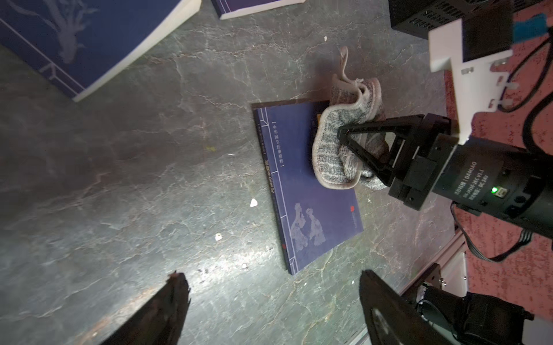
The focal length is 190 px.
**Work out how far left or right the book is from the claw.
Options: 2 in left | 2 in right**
2 in right

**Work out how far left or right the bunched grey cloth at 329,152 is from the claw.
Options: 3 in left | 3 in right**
3 in right

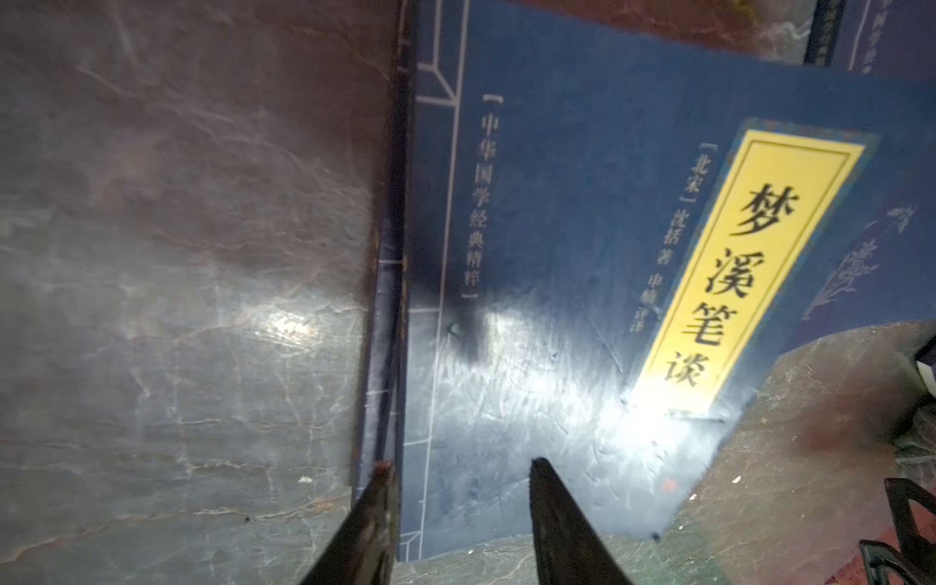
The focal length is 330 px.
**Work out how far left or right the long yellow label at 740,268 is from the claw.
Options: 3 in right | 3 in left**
3 in right

